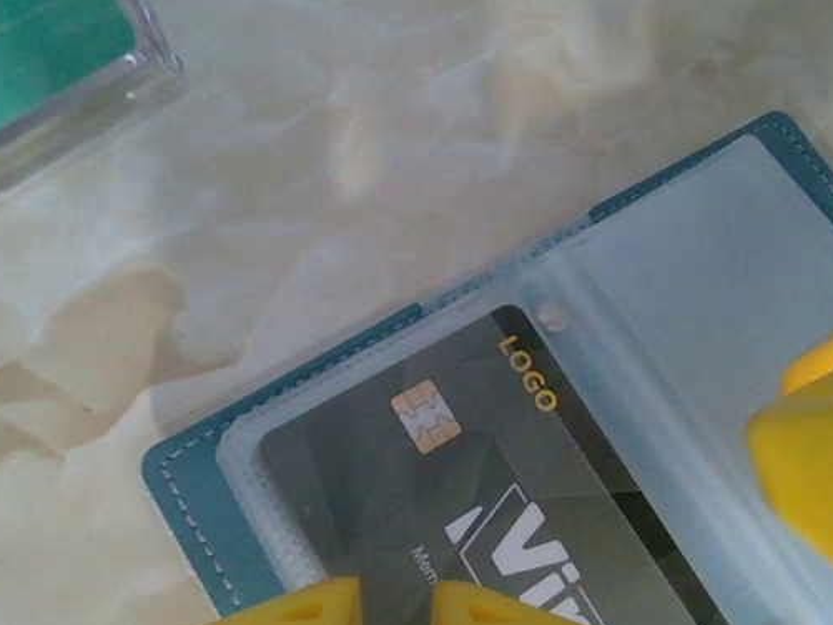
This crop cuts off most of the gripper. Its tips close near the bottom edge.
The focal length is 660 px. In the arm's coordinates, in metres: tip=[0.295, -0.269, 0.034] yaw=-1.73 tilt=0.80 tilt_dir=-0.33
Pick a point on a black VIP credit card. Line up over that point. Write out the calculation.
Black VIP credit card: at (463, 464)
Spot straight below the gripper: (385, 611)
Gap right in the image ≈ 0.013 m
Gap up in the image ≈ 0.024 m
Image right, in the arm's axes = (cos(yaw), sin(yaw)) = (cos(-1.73), sin(-1.73)) = (-0.159, -0.987)
Image up, in the arm's axes = (-sin(yaw), cos(yaw)) = (0.987, -0.159)
Move = gap right × image right + gap up × image up = 0.013 × (-0.159, -0.987) + 0.024 × (0.987, -0.159) = (0.022, -0.017) m
Target = tip + move = (0.295, -0.269) + (0.022, -0.017) = (0.317, -0.286) m
Length of the move = √(0.022² + (-0.017)²) = 0.028 m
Lined up before the move (within 0.02 m)? 0.028 ≥ 0.02, so no
